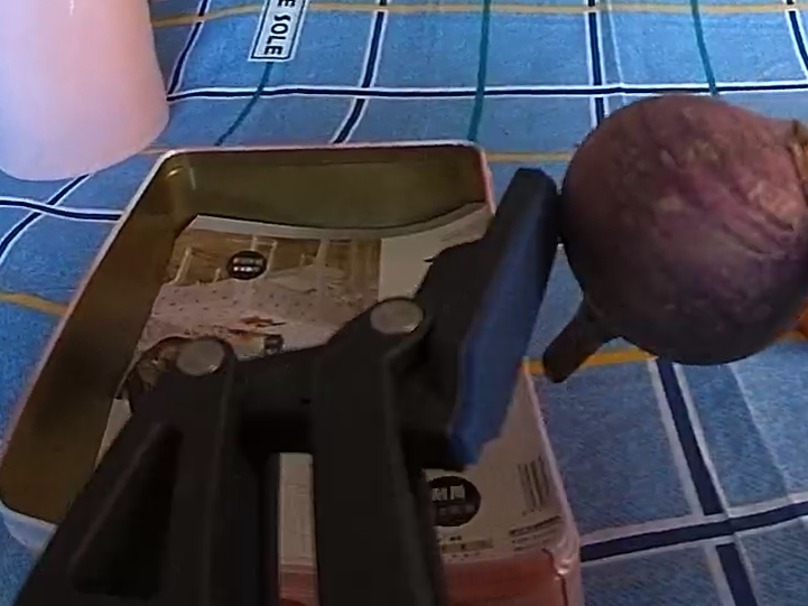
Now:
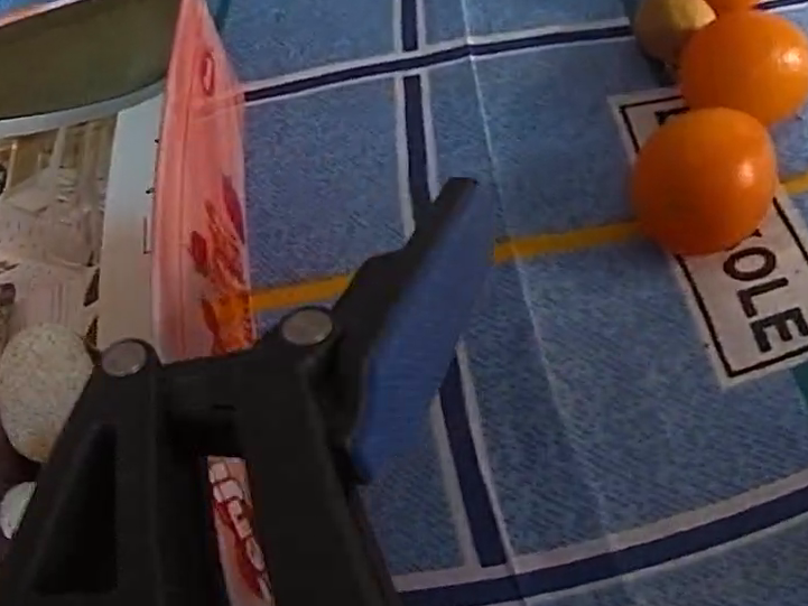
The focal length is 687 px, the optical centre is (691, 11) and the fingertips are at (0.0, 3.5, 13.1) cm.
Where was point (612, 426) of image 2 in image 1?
[791, 436]
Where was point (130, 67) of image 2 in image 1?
[400, 209]
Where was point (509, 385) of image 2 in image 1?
[721, 412]
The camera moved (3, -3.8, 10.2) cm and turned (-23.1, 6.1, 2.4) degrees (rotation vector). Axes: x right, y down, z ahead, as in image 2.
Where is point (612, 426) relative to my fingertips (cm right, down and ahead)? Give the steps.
Match in image 1: (791, 436)
Lens distortion: too large to triangulate
Depth ~ 12.5 cm
Right of the camera ~ -1.7 cm
Down from the camera ~ 8.7 cm
From the fingertips = (right, down, depth) - fingertips = (-1.7, 8.7, 12.5) - (0.0, 3.5, 13.1) = (-1.7, 5.2, -0.6) cm
Between the fingers? no
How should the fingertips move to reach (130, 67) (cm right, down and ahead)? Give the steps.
Match in image 1: (400, 209)
Lens distortion: too large to triangulate
Depth ~ 17.0 cm
Right of the camera ~ -18.5 cm
Down from the camera ~ 1.9 cm
From the fingertips = (right, down, depth) - fingertips = (-18.5, 1.9, 17.0) - (0.0, 3.5, 13.1) = (-18.5, -1.6, 3.9) cm
Between the fingers? no
